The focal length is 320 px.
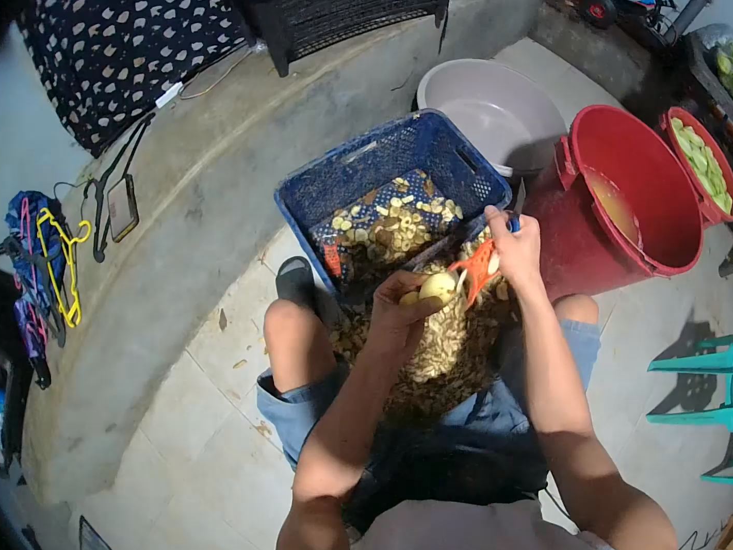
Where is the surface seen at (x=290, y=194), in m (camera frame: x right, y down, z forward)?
(-0.199, -0.199, 0.772)

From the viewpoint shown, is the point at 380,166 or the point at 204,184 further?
the point at 380,166

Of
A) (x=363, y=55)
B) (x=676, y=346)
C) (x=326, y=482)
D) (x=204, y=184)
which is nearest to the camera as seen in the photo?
(x=326, y=482)

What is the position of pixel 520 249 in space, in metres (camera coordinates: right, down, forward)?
(0.194, -0.032, 0.366)

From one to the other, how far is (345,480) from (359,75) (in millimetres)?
885

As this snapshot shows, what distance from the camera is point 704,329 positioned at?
2.874 feet

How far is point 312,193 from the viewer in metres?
0.843

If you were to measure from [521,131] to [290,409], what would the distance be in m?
1.241

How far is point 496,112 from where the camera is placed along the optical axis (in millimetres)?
1075

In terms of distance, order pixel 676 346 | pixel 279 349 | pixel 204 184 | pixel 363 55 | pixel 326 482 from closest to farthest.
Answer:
pixel 326 482 → pixel 279 349 → pixel 204 184 → pixel 363 55 → pixel 676 346

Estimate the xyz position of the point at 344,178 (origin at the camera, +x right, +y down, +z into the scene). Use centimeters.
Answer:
(-6.9, -27.0, 87.0)

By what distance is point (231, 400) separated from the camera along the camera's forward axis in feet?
2.878

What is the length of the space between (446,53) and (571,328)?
105.4 cm

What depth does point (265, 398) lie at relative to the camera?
0.415 meters

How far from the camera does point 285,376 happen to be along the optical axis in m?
0.420

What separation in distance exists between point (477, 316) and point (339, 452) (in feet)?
2.096

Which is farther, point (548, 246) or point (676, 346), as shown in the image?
point (676, 346)

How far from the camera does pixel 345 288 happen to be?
96.3cm

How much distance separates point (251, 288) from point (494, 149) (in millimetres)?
1031

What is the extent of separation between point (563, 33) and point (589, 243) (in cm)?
152.3

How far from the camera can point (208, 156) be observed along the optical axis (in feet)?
1.874

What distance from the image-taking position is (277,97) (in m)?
0.606

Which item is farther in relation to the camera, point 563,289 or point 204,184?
point 563,289
